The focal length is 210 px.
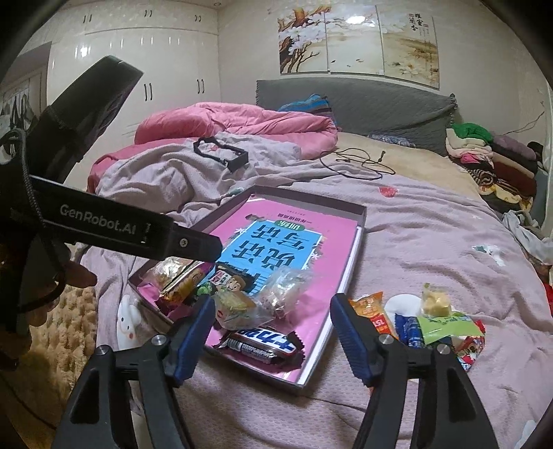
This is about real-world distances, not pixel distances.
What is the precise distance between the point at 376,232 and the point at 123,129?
93.11 inches

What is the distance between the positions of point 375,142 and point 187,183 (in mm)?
1453

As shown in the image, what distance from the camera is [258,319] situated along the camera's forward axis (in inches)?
6.84

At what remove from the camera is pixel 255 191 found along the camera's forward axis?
418 mm

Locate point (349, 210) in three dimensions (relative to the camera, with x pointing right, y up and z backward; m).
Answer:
(0.130, 0.055, -0.351)

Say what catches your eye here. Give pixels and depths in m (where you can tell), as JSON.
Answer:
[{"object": "shallow purple box", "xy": [359, 221]}, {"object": "dark chocolate bar", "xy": [264, 347], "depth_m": 0.158}]

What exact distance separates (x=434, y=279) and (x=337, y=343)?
0.514ft

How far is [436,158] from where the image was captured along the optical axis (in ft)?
3.570

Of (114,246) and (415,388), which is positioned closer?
(114,246)

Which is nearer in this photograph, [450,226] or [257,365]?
[257,365]

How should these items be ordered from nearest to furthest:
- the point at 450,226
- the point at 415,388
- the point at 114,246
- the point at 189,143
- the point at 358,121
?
the point at 114,246 → the point at 415,388 → the point at 450,226 → the point at 189,143 → the point at 358,121

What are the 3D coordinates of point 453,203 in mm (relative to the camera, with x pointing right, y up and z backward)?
(485, 102, -416)

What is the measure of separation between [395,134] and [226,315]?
82.42 inches

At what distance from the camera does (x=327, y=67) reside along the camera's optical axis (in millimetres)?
1687

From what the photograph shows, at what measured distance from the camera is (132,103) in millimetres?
1480

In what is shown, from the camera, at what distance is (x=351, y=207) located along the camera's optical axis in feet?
1.141

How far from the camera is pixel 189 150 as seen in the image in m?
0.473

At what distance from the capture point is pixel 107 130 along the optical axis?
136.6 cm
